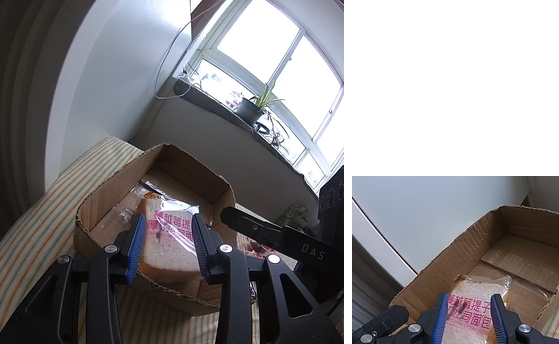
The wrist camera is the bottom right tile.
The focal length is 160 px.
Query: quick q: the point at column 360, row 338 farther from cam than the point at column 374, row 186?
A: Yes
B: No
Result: B
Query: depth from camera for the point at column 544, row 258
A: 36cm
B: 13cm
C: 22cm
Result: C
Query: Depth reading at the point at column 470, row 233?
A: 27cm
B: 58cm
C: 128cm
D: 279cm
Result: A
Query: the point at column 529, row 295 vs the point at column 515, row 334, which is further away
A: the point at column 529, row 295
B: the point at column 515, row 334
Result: A
